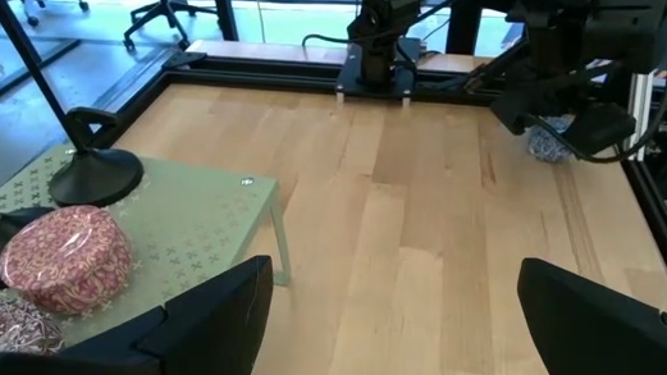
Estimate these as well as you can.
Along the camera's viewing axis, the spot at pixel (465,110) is 25.8 inches out.
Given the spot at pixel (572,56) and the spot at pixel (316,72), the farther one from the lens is the spot at pixel (316,72).
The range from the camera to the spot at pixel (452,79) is 27.1 inches.
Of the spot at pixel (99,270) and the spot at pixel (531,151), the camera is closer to the spot at pixel (99,270).
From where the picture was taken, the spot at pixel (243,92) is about 28.4 inches away.
